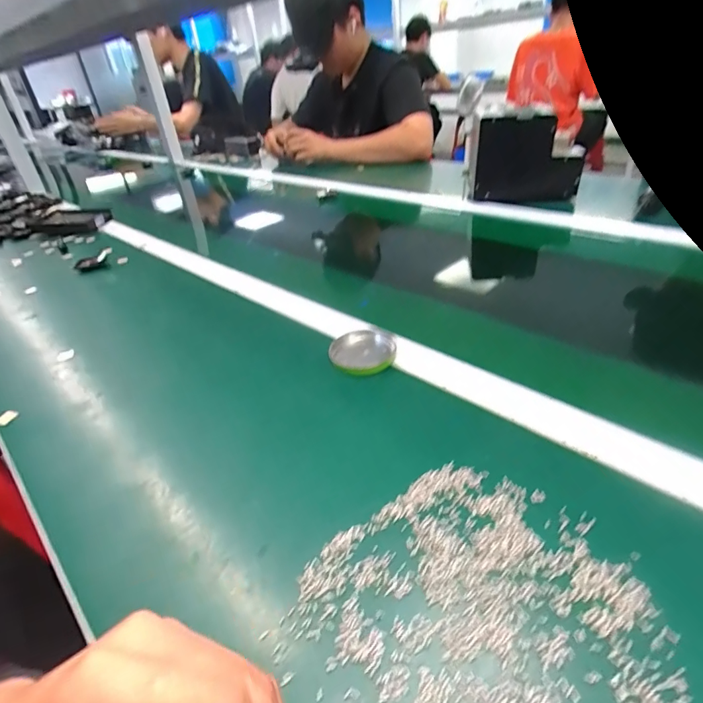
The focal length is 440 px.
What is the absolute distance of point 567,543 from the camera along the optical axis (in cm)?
26.1

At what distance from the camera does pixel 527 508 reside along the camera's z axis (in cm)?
28.4

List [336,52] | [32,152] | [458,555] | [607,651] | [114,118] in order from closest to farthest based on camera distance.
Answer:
[607,651]
[458,555]
[336,52]
[114,118]
[32,152]

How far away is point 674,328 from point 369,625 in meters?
0.895

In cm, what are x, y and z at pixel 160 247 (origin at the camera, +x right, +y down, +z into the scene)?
(-33.4, -18.2, 76.5)

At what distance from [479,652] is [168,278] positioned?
0.600m

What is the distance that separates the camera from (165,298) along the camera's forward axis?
61.0cm

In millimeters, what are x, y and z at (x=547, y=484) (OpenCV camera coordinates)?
(143, 97, 320)

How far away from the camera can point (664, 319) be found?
0.854 meters

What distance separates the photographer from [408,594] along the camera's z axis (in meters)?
0.248

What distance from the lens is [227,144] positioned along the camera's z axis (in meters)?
1.516

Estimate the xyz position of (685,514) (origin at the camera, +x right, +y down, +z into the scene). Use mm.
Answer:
(210, 103, 276)

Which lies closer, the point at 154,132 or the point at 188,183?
the point at 188,183

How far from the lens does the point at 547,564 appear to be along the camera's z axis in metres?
0.253

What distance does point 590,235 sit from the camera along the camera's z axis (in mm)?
771

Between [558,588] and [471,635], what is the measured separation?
0.056 m

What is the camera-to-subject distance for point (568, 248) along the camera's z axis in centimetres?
80.8

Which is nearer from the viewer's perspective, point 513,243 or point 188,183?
point 513,243

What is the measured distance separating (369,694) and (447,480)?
0.442 ft

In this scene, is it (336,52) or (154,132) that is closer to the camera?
(336,52)

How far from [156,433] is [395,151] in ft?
3.157

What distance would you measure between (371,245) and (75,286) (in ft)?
3.276

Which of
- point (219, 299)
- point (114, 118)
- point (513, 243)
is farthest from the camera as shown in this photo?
point (114, 118)
